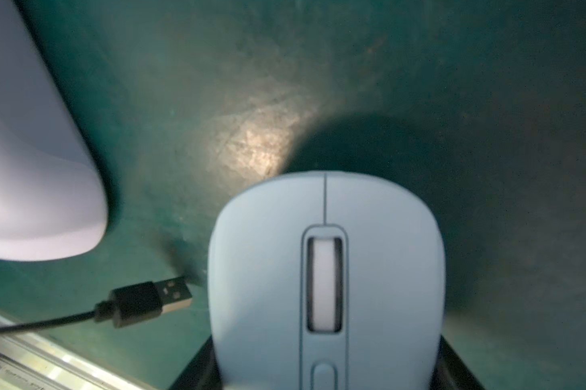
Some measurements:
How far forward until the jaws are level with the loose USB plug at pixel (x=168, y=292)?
1.1 cm
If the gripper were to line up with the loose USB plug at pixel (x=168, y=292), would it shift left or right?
Left
